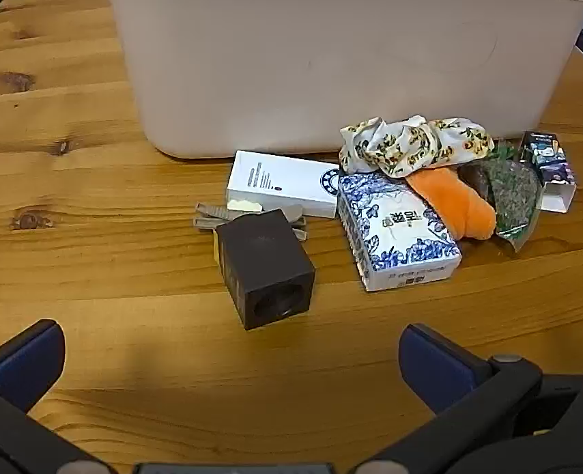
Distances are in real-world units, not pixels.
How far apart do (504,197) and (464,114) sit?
0.207 feet

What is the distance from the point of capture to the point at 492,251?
0.882ft

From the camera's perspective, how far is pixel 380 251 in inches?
9.30

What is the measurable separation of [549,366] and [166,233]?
0.685 feet

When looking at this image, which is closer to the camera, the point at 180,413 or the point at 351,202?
the point at 180,413

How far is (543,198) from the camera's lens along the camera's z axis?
0.287 meters

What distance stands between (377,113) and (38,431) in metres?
0.248

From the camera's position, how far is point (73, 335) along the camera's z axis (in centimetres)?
22.0

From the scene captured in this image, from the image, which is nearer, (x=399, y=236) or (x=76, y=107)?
(x=399, y=236)

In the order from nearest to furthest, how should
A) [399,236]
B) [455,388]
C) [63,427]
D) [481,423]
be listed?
[481,423], [455,388], [63,427], [399,236]

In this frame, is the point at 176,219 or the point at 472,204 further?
the point at 176,219

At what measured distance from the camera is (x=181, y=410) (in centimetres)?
20.3

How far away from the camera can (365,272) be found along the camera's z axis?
0.244m

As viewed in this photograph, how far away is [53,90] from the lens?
1.130ft

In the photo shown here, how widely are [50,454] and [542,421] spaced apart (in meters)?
0.091

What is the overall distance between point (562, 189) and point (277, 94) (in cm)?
18.1

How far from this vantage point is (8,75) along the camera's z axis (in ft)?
1.180

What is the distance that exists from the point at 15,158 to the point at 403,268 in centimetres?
24.7

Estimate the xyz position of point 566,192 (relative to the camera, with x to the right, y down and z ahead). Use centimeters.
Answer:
(17.0, -2.5, 28.1)

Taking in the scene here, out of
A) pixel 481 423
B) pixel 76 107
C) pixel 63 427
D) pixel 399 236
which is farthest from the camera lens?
pixel 76 107

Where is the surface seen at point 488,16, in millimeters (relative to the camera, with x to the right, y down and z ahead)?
(105, -111, 233)

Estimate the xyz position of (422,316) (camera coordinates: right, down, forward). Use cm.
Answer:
(6.4, 3.9, 24.0)

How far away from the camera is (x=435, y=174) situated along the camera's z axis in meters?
0.251
